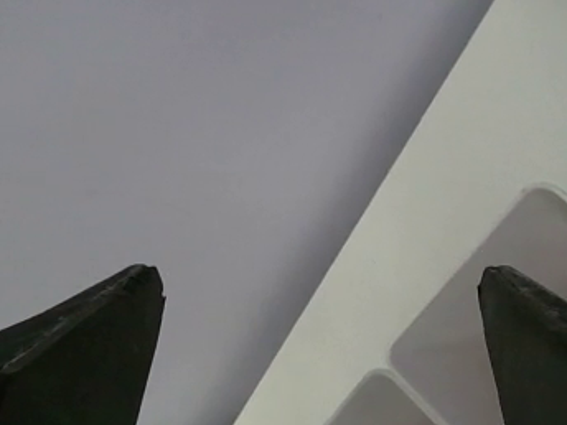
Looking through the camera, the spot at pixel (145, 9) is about 35.5 centimetres away.
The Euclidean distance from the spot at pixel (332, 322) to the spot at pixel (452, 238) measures 11.6 centimetres.
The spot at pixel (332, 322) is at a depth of 47.0 centimetres.
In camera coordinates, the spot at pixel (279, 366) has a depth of 50.3 centimetres.
